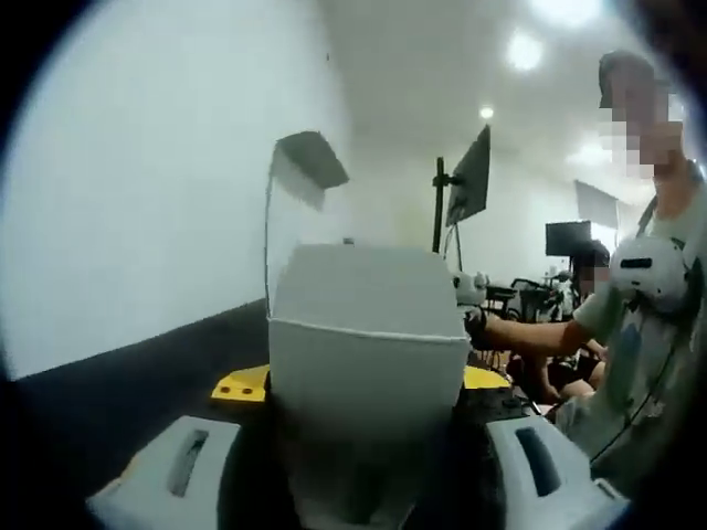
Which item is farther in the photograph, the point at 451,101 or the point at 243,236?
the point at 451,101

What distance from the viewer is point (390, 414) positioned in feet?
0.25

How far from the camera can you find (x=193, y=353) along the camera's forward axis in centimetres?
32.6

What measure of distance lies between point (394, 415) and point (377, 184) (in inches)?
99.13

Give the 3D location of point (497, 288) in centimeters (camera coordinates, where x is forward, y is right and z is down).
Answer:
(76.9, 53.5, 9.0)

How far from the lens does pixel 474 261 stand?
7.844ft

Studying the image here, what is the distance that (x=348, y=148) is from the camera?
6.769 feet

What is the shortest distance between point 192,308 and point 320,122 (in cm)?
127.0

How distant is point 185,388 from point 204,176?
494mm

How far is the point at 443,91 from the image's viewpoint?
1517 millimetres

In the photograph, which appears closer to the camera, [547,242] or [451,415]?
[451,415]

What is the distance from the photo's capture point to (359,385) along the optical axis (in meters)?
0.08

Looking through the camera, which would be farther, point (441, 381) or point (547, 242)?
point (547, 242)

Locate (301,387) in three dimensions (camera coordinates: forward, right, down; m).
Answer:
(0.079, -0.021, 0.047)

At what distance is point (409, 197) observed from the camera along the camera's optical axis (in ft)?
7.87

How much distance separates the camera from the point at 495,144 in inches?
84.94

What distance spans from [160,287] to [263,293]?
0.50 meters
